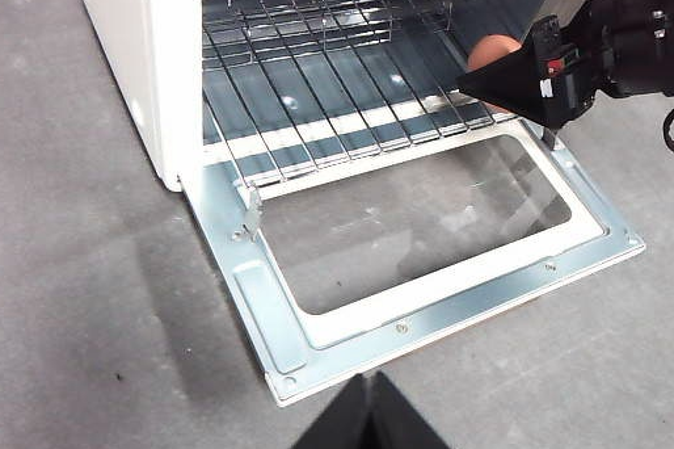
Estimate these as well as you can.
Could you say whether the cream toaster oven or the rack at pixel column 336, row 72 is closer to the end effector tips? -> cream toaster oven
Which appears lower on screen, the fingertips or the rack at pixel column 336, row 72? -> the fingertips
